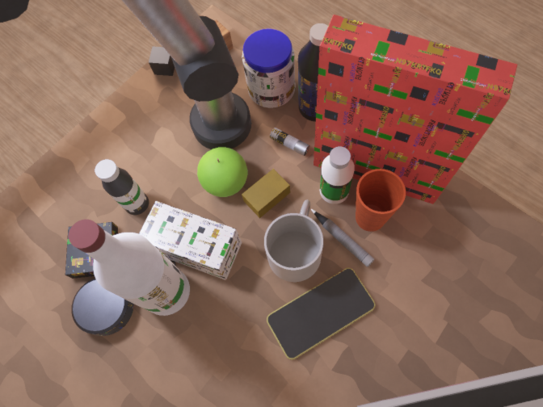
Input: Work out how far the cup at (x=378, y=198) is from the camera's viewpoint. In cm, please.
Output: Around 75.2 cm
Input: is the jar at (x=269, y=68) further away than 160 cm from cam
Output: No
Input: Estimate the camera's range to point (x=194, y=397). In cm, please.
Output: Around 69.1 cm
Input: 100 cm: is the bottle at (x=122, y=187) farther than that from the camera?
Output: No
Input: For this image, is point (x=532, y=313) less than 40 cm away from the camera?
Output: No
Input: Let me know the depth of point (x=405, y=156). In cm, please.
Output: Around 67.1 cm
